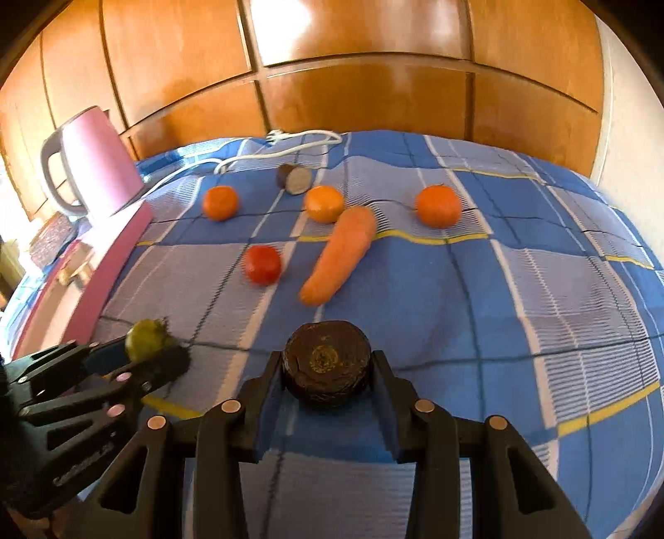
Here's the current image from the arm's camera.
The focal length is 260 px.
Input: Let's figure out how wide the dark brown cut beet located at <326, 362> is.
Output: ~37 millimetres
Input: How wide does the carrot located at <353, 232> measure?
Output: ~24 millimetres
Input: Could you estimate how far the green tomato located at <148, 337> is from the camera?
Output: ~118 millimetres
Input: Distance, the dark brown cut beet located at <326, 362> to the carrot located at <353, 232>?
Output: ~101 millimetres
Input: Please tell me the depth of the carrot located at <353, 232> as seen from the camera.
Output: ~175 millimetres
